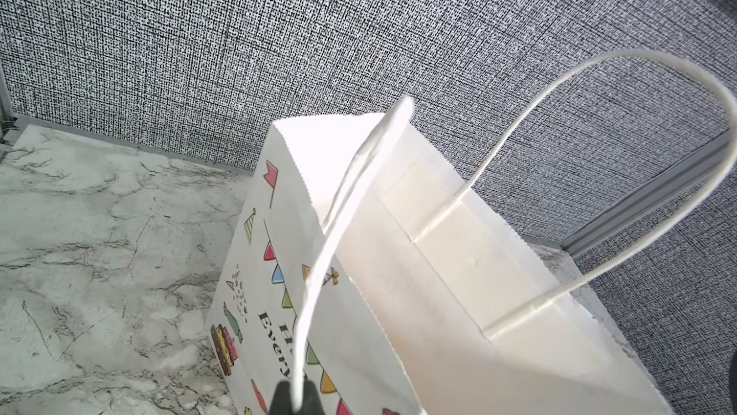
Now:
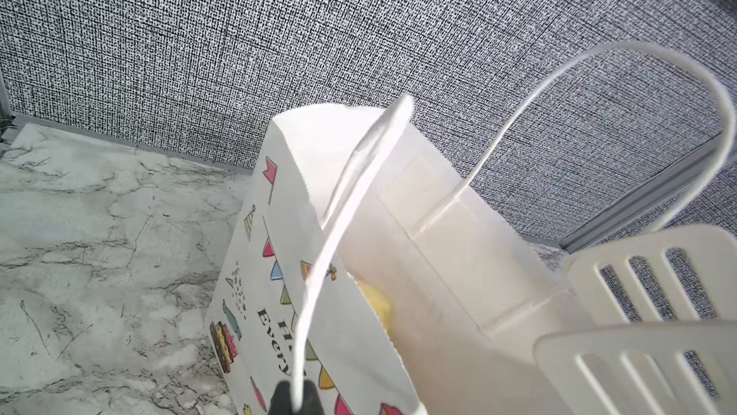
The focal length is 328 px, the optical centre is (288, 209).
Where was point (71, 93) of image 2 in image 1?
[73, 95]
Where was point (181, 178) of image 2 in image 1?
[182, 179]
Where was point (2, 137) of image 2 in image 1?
[4, 138]
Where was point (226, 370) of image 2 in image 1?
[227, 373]
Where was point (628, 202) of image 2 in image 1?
[629, 203]
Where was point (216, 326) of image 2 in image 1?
[216, 329]
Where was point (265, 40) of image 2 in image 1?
[265, 42]
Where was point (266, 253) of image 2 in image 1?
[267, 256]
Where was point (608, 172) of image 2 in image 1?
[609, 174]
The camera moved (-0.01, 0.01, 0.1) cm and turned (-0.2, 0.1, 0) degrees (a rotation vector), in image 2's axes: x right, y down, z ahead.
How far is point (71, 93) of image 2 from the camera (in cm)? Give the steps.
In image 1: (73, 95)
Lens distortion: small, but non-square pixels can throw off triangulation
Depth by eye ≈ 45.3 cm
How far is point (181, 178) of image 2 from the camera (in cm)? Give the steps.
In image 1: (182, 179)
Lens distortion: small
With the camera's turn undone = (182, 179) rotated by (0.2, -0.1, 0) degrees = (181, 178)
Parallax in x = 181 - 181 = 0 px, too small to triangulate
Depth by eye ≈ 47.7 cm
